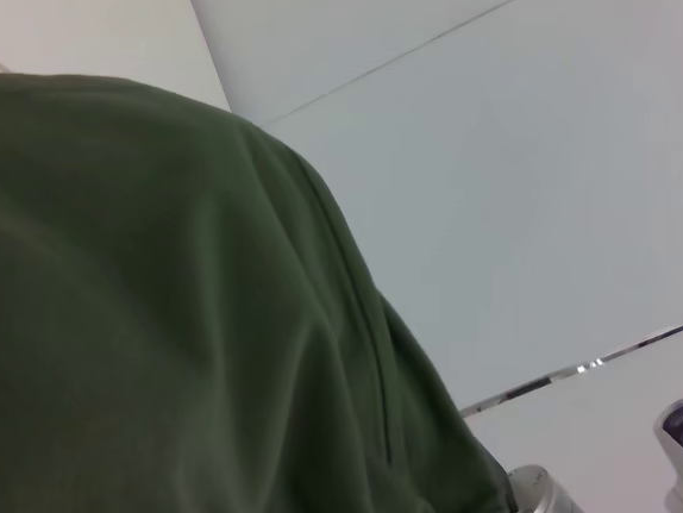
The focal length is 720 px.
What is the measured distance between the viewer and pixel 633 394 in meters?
0.651

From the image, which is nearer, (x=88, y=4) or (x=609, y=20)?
(x=88, y=4)

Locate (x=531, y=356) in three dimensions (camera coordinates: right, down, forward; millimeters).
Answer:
(176, 93, 682)

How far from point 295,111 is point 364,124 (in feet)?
0.281

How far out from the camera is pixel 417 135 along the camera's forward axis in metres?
0.770

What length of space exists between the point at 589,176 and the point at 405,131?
0.628 ft

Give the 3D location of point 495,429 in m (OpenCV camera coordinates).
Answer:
(0.141, 0.159, 0.675)

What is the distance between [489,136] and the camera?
74.6 centimetres

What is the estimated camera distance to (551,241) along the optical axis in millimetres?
702

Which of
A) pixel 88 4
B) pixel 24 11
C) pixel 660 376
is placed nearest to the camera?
pixel 24 11

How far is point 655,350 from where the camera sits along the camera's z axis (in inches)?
25.77

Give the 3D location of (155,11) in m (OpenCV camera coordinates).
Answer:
(-0.180, -0.237, 0.698)

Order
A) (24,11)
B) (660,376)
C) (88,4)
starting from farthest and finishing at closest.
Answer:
(660,376), (88,4), (24,11)

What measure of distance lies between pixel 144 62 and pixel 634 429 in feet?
1.708

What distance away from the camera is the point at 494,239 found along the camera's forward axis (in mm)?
718

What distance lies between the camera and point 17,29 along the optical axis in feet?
1.287

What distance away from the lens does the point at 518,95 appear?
0.748 m

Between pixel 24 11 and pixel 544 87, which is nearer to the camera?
pixel 24 11

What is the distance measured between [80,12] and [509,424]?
496 millimetres

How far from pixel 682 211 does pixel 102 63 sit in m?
0.515

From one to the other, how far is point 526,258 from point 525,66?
0.670 feet

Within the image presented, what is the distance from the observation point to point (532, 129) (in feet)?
2.409
